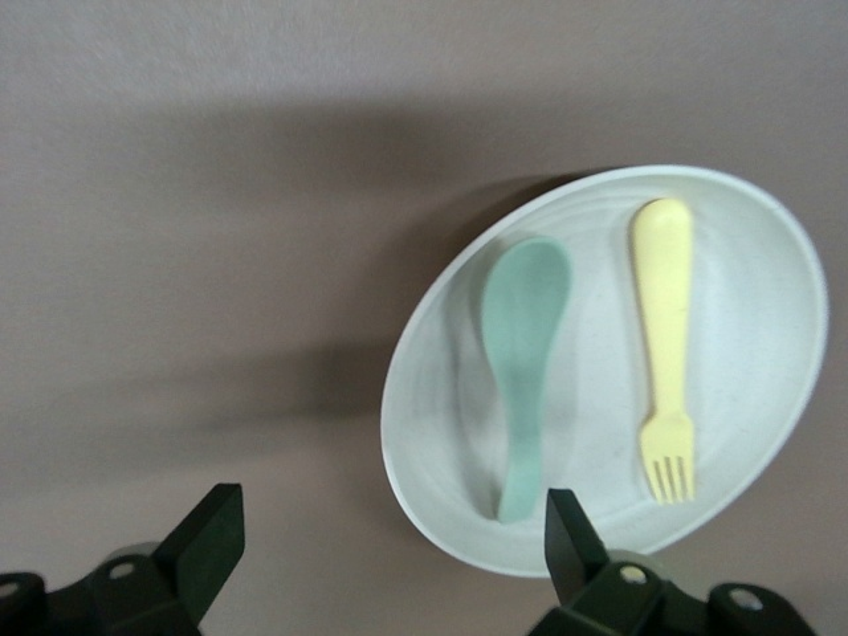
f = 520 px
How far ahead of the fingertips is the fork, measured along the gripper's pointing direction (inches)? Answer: 3 in.
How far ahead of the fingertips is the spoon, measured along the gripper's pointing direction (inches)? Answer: 2 in.
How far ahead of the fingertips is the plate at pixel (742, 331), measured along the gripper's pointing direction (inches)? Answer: 3 in.
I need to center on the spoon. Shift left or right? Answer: Right.
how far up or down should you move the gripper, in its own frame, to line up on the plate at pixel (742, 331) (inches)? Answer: 2 in up.
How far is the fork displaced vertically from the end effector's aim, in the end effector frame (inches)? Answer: 2 in up.
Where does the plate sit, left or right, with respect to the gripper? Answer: Right.
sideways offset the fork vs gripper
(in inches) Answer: 5 in right.
